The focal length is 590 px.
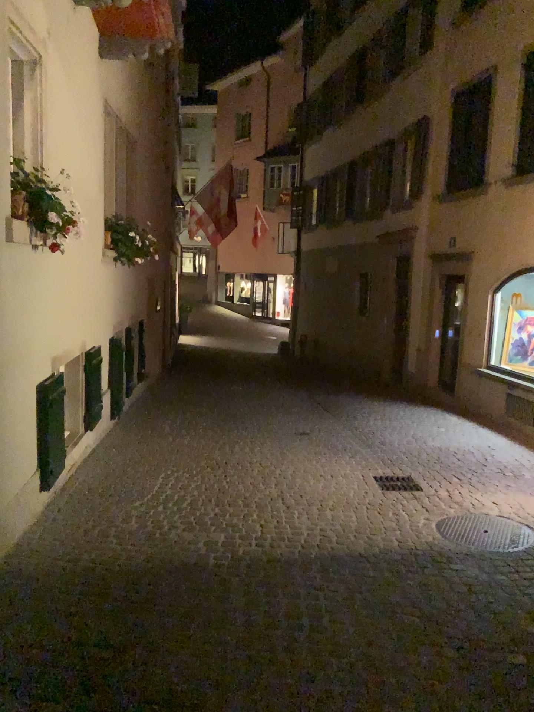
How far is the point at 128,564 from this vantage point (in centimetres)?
360

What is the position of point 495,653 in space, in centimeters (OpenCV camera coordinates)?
(110, 146, 284)

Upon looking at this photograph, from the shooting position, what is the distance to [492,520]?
15.2 feet

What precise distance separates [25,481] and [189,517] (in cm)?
120

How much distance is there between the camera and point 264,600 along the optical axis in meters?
3.25

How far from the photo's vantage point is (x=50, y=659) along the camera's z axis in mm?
2641

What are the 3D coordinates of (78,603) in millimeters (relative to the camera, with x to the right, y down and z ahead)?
(-988, 1342, 3111)

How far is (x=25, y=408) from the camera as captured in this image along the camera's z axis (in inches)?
156

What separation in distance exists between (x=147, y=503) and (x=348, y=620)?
209 centimetres

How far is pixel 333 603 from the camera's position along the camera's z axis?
3.24 m

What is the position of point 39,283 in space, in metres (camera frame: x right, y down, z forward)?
(-1.56, -0.44, 4.07)

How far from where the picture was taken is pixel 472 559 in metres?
3.94

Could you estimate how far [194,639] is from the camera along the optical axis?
9.30 ft

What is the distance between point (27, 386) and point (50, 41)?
8.35ft

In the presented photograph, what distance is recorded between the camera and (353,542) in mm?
4121

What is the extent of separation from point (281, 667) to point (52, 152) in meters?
3.67
